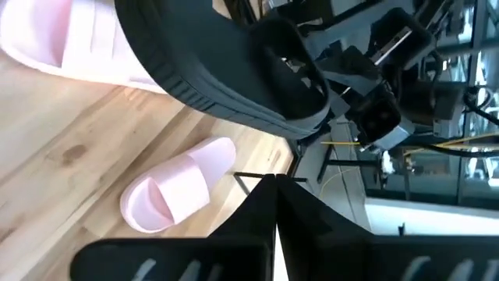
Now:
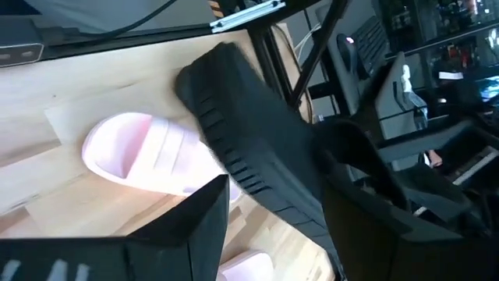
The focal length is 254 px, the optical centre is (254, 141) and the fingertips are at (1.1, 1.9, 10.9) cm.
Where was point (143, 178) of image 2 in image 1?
[82, 66]
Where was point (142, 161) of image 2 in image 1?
[74, 47]
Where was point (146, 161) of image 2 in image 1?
[79, 48]
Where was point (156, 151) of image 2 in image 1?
[88, 35]
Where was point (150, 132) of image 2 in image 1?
[74, 13]
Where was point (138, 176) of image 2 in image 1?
[74, 64]
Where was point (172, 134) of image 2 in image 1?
[102, 16]
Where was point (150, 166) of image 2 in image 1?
[85, 53]
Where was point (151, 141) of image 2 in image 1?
[78, 24]
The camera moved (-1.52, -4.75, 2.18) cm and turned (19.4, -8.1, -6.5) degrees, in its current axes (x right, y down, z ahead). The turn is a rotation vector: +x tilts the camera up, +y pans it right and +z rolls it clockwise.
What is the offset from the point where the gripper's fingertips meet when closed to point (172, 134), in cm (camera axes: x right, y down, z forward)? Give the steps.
Match in image 1: (102, 16)
Lens distortion: small, but the point shifts too little to triangulate reliably
Estimated depth: about 34.4 cm
Right of the camera = (x - centre x) * depth / focal length = (172 - 254) * 34.4 / 254 = -11.1 cm
Down from the camera = (y - centre y) * depth / focal length = (134 - 141) * 34.4 / 254 = -0.9 cm
Offset = (right, down, depth) - fingertips = (-11.1, -0.9, 34.4) - (1.1, 1.9, 10.9) = (-12.2, -2.8, 23.5) cm
Between the fingers? no
